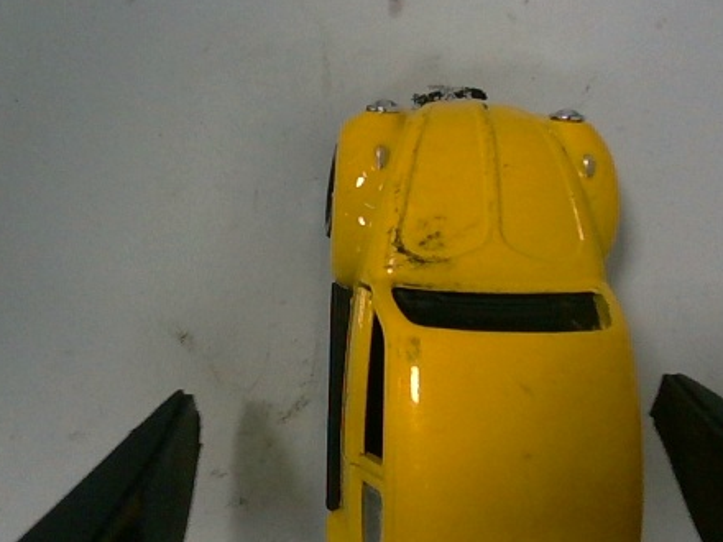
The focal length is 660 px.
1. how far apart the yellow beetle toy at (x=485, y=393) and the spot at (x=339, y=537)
Roughly 0.032 m.
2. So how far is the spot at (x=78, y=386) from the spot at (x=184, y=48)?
Roughly 0.070 m.
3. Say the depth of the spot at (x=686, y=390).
Roughly 0.086 m.
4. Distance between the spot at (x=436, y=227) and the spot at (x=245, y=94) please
Roughly 0.057 m.
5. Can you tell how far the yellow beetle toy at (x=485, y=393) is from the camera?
Roughly 0.087 m.
